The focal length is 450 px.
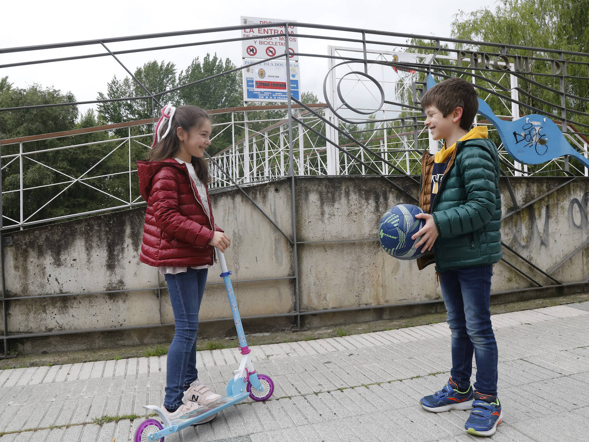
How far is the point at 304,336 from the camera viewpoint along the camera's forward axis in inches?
193

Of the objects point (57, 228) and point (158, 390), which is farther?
point (57, 228)

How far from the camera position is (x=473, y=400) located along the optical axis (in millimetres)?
2857

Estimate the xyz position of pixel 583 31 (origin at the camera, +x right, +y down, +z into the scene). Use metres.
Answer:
(10.72, -7.05, 16.85)

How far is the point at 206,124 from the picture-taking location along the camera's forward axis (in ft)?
9.77

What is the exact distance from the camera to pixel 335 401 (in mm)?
3191

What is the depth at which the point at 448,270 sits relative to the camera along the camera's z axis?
9.32 ft

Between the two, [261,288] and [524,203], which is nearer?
[261,288]

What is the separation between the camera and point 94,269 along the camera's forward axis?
480cm

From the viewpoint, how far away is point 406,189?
5663 mm

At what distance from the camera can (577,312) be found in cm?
544

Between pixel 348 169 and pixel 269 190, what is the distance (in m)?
22.6

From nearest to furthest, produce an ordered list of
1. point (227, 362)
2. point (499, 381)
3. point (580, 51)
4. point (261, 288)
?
1. point (499, 381)
2. point (227, 362)
3. point (261, 288)
4. point (580, 51)

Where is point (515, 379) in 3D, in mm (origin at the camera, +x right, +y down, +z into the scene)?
(1677, 1200, 3447)

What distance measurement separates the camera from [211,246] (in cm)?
288

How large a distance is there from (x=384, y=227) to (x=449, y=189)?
18.3 inches

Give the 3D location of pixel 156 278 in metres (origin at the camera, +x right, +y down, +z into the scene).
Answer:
(-1.50, 0.62, 4.90)

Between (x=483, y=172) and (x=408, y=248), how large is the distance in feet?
1.98

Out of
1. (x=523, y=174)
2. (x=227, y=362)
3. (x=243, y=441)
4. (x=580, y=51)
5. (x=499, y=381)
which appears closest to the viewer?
(x=243, y=441)

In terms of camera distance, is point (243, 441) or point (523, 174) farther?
point (523, 174)

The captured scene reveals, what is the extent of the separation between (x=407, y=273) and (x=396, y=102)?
210 cm

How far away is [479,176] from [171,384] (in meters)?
2.17

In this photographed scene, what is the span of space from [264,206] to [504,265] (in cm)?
333
